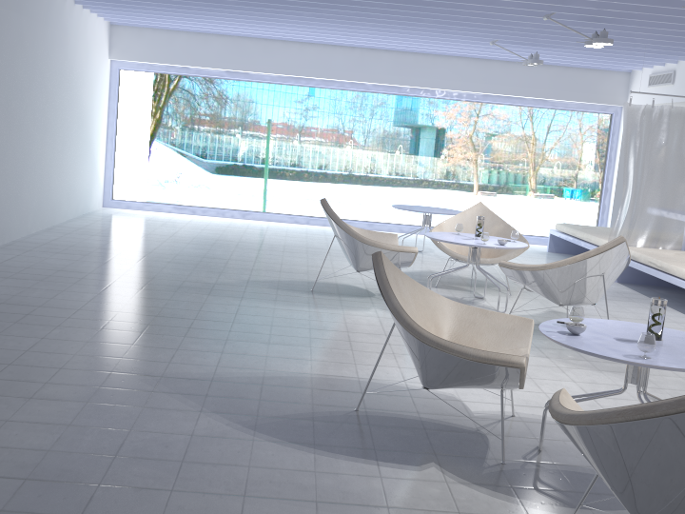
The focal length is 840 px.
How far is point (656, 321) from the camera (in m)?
3.405
